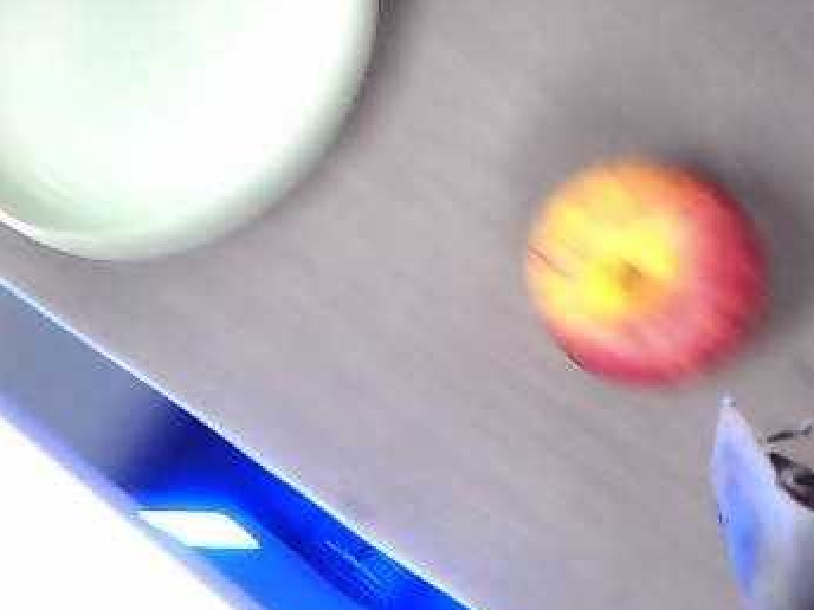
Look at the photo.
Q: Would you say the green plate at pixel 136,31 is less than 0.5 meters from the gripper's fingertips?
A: yep
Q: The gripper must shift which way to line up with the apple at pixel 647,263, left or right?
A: My answer: right.
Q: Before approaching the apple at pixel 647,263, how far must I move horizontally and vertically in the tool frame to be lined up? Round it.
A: Shift 0.09 meters to the right and 0.05 meters down.
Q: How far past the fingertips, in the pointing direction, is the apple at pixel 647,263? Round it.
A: Close to 0.18 meters.
